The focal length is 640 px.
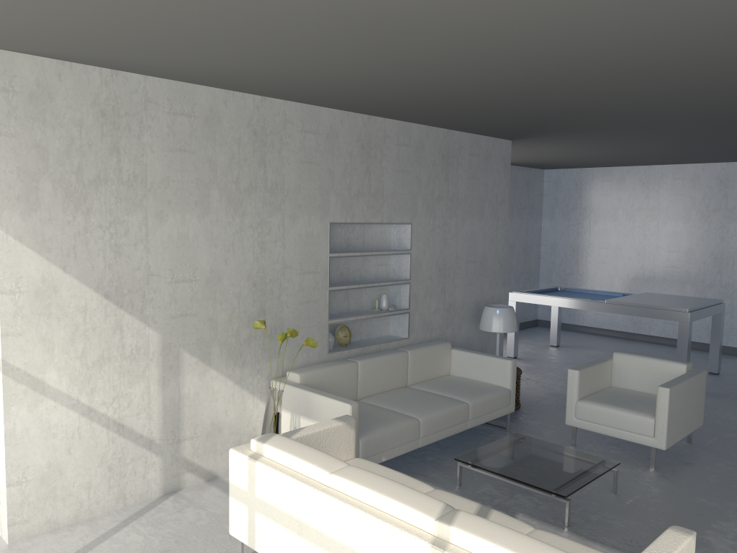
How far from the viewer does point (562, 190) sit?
9.87 meters

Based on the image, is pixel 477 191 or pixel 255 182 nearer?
pixel 255 182

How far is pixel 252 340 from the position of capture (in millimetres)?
4306

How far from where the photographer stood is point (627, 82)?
3572mm

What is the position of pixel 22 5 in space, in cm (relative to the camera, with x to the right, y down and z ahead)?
(-131, -103, 242)

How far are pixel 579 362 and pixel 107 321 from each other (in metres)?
5.85

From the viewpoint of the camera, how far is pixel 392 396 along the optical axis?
4804 millimetres

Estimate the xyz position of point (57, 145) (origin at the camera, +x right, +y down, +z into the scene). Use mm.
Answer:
(-1617, -680, 3323)

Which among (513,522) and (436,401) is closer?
(513,522)

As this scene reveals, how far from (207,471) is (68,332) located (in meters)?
1.33

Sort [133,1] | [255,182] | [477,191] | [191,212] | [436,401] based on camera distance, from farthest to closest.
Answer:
[477,191] → [436,401] → [255,182] → [191,212] → [133,1]

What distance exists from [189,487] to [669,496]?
304 cm

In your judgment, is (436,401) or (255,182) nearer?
(255,182)

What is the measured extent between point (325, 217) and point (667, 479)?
2971 mm

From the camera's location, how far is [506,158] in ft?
20.7

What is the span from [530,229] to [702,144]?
12.1ft

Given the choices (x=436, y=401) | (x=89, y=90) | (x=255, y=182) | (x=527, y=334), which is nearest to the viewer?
(x=89, y=90)

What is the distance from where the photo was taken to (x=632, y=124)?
5.16 metres

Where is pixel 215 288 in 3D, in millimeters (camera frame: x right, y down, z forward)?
(-975, 76, 4068)

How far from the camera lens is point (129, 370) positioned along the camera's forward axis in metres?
3.70

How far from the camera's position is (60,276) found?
3384 millimetres

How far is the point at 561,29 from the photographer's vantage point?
102 inches

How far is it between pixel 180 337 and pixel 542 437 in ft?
9.62
